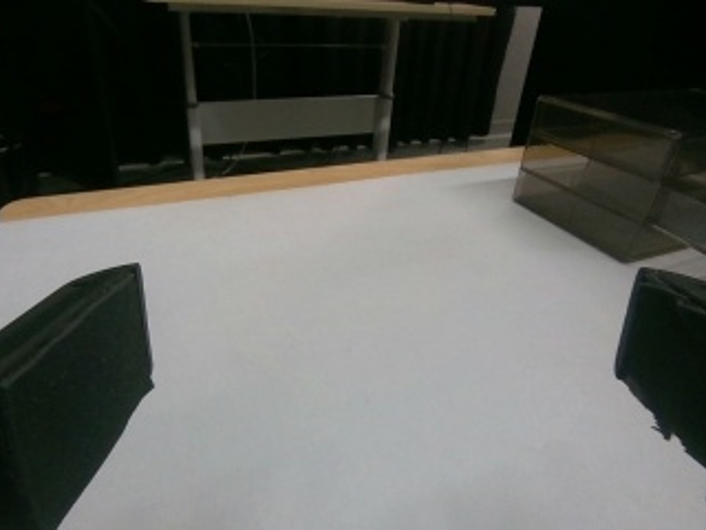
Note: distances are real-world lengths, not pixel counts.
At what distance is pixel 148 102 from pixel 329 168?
177.9 cm

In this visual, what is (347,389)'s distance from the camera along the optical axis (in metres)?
0.25

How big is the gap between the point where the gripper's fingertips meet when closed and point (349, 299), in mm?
209

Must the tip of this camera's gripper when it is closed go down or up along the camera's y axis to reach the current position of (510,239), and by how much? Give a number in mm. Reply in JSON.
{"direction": "up", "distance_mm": 29}

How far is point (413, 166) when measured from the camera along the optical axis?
0.57m

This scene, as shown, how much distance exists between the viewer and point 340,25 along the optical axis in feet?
6.77

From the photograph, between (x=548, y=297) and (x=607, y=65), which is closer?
(x=548, y=297)

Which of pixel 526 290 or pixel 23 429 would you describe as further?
pixel 526 290

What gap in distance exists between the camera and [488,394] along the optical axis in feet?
0.84

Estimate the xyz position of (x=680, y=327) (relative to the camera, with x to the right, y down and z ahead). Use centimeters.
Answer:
(5.6, 1.1, 8.3)

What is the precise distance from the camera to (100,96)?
1552 mm

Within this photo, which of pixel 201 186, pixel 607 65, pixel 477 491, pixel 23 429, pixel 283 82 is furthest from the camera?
pixel 283 82

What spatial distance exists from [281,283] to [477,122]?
8.620 ft

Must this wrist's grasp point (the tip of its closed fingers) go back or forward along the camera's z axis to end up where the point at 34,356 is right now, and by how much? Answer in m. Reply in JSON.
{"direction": "back", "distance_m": 0.056}

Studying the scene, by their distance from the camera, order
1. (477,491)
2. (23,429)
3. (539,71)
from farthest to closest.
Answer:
(539,71) > (477,491) > (23,429)

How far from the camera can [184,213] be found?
41.3cm

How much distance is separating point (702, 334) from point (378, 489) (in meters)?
0.16

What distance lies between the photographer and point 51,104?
5.804ft

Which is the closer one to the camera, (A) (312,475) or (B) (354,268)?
(A) (312,475)

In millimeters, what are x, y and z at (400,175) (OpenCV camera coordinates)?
(51, -98, 529)

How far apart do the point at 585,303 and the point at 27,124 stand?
2.10 m

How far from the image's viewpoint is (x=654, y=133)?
353 millimetres

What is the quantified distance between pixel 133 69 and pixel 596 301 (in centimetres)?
206.8

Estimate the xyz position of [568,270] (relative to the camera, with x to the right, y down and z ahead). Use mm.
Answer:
(166, 4, 375)

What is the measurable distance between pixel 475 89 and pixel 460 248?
243.5 centimetres

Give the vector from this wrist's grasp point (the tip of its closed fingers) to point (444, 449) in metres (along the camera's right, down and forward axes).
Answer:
(0.037, 0.078, 0.110)

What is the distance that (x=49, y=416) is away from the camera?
0.06m
